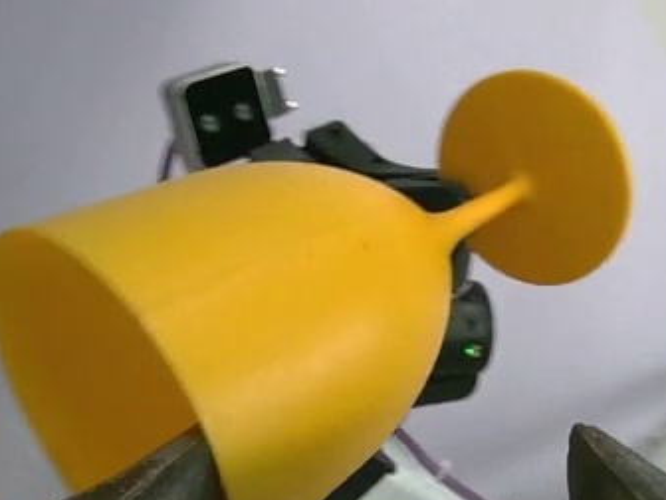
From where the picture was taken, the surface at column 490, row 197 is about 25.1 cm away.
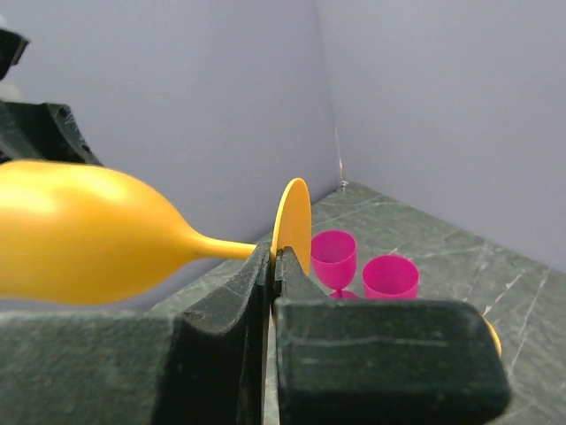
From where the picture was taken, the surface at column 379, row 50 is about 72.9 cm away.
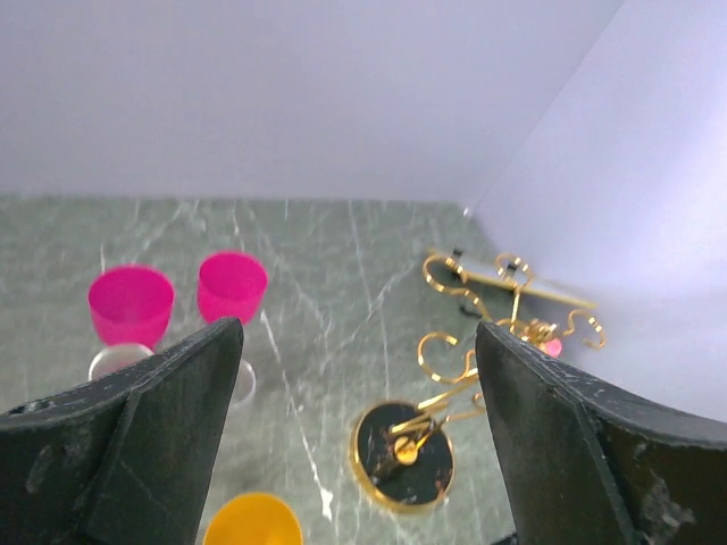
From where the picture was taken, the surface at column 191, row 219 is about 79.7 cm away.
